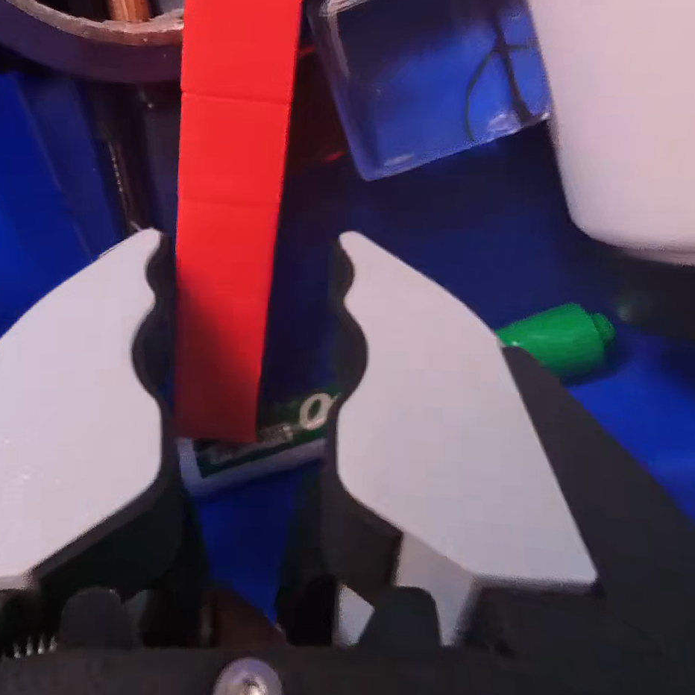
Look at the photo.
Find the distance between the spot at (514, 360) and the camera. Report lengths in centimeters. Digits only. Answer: 9.6
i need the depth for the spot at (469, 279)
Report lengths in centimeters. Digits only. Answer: 16.3
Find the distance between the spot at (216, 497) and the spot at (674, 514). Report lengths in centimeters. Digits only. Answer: 11.1
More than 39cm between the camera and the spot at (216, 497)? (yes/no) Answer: No
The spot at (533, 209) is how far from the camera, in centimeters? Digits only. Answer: 15.8
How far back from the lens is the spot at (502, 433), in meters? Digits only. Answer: 0.084
